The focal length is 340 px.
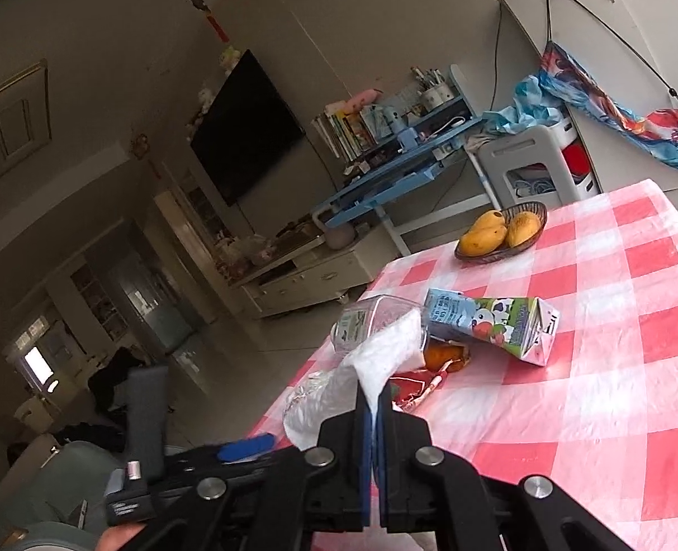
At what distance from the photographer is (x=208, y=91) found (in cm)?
224.2

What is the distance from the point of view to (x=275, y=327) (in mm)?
2567

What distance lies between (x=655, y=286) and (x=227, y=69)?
8.189ft

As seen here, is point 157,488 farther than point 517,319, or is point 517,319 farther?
point 517,319

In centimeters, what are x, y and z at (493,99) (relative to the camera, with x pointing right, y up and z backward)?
(64.9, 79.4, -125.6)

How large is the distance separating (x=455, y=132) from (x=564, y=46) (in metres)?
0.540

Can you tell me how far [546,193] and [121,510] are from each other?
1410mm

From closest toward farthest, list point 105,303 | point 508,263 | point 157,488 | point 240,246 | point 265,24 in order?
1. point 157,488
2. point 508,263
3. point 265,24
4. point 240,246
5. point 105,303

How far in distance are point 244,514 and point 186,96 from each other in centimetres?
313.1

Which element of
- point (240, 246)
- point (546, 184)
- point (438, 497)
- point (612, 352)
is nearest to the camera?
point (438, 497)

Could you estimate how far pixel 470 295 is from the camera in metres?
0.388

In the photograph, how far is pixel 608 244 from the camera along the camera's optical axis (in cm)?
28.7

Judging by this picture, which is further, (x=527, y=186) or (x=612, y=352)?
(x=527, y=186)

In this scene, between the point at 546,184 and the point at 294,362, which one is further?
the point at 294,362

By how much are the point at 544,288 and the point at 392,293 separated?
0.260 meters

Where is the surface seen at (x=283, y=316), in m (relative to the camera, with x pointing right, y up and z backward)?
(-0.447, -0.321, -2.698)

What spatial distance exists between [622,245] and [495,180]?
43.54 inches

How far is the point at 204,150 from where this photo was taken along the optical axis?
2.619m

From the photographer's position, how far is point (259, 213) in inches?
107.37

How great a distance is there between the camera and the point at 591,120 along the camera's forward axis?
2.838 ft

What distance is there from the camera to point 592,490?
0.114m

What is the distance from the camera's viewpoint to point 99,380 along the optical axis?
2233 millimetres

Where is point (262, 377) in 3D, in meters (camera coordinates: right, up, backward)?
(-0.444, -0.571, -1.863)
